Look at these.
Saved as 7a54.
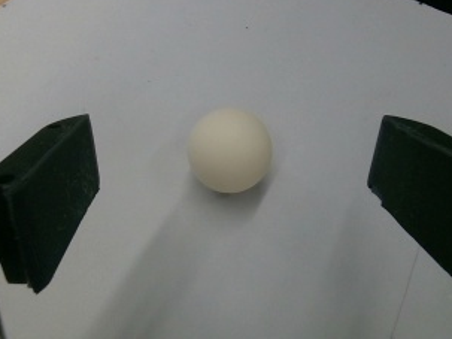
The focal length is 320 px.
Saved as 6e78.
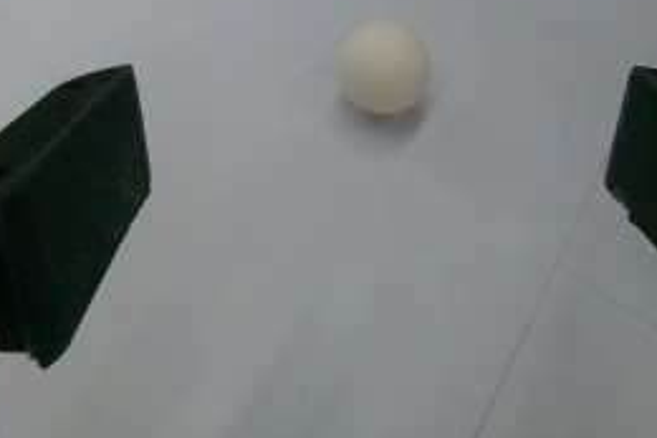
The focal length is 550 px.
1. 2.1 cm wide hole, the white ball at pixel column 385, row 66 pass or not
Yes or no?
No.
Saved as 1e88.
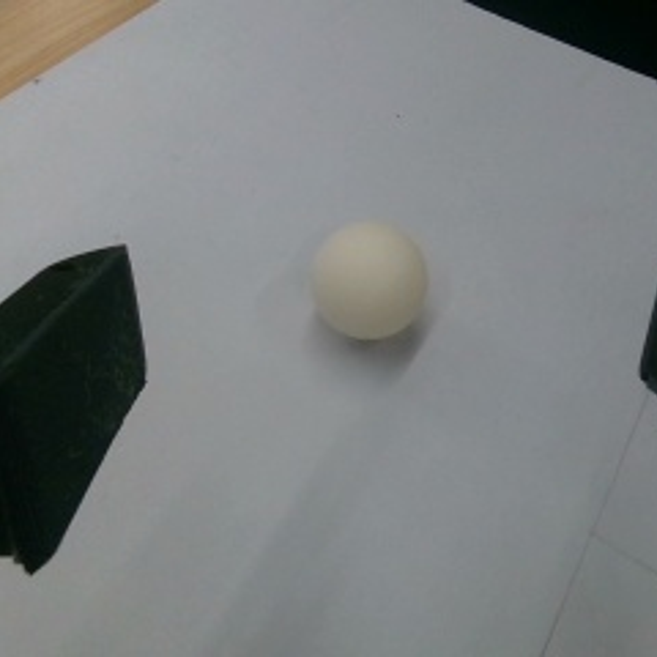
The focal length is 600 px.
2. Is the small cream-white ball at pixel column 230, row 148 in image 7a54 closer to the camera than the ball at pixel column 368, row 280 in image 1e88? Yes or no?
Yes.
